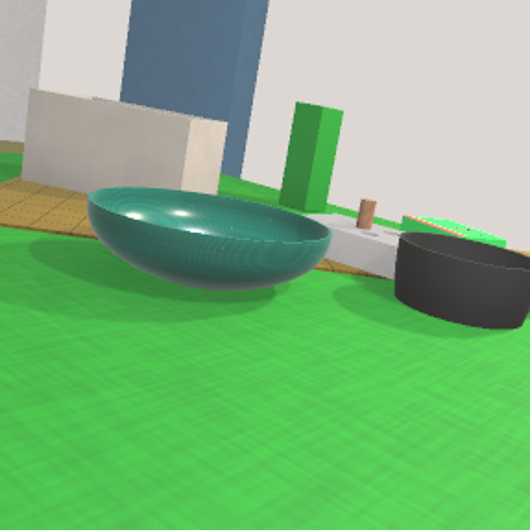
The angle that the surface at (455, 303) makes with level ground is 81 deg.
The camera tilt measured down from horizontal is 13 deg.
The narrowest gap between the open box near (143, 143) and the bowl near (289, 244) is 5.1 inches.
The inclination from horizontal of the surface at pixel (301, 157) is 90 deg.
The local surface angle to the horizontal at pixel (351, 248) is 90 deg.
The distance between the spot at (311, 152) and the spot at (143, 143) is 8.8 inches.
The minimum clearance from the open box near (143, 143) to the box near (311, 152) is 4.1 inches.
